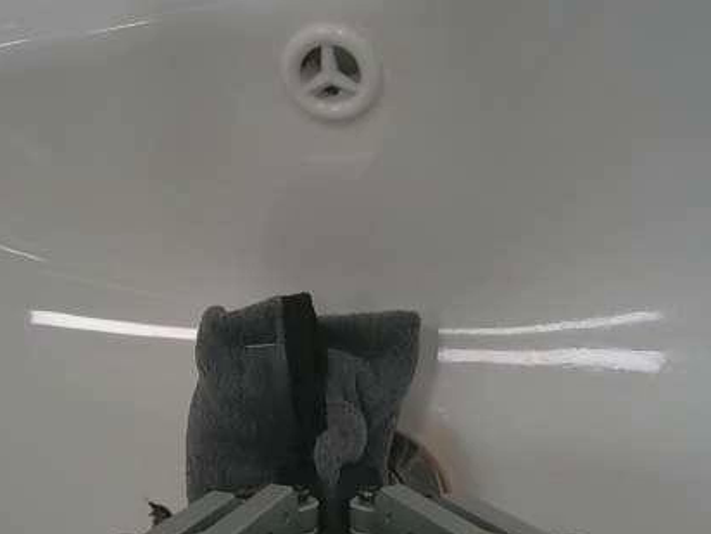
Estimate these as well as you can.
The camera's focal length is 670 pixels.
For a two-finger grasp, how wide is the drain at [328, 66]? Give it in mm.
about 28 mm

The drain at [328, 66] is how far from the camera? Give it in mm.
about 187 mm

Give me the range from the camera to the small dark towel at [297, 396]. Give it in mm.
about 183 mm

